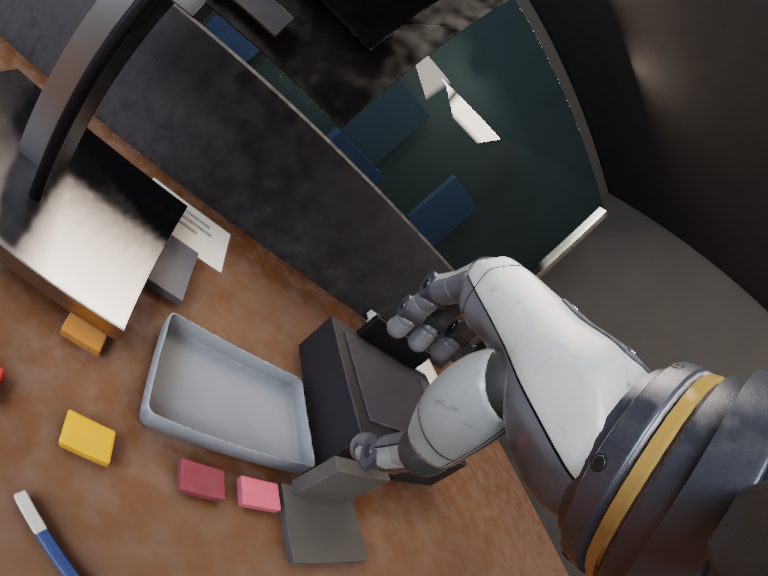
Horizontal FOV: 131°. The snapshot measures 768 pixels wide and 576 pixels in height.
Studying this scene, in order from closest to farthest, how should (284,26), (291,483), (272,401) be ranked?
(284,26) → (291,483) → (272,401)

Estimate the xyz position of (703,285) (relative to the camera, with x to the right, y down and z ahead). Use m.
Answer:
(2.332, -0.018, 1.674)

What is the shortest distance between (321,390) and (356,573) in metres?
0.271

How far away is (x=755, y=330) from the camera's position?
1247 mm

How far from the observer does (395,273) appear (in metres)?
0.915

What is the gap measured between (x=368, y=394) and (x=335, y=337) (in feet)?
0.370

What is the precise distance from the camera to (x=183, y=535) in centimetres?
20.5

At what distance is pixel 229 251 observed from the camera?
2.033 feet

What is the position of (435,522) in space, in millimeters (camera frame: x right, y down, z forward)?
(94, 430, 509)

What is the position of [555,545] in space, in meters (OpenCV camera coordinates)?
(1.106, 1.661, 1.525)

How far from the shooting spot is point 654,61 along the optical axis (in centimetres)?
106.7

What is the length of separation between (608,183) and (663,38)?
1.781m

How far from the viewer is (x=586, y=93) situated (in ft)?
6.050

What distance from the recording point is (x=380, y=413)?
45.4cm

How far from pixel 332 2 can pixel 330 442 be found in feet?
1.710

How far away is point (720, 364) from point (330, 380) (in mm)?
2472

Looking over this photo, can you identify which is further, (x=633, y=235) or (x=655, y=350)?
(x=633, y=235)

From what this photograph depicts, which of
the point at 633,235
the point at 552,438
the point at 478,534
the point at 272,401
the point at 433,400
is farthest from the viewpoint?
the point at 633,235

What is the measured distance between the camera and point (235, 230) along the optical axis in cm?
69.7

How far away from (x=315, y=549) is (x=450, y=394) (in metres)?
0.337

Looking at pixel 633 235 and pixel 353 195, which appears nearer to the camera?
pixel 353 195

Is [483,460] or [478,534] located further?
[483,460]

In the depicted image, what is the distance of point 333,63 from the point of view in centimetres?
30.8
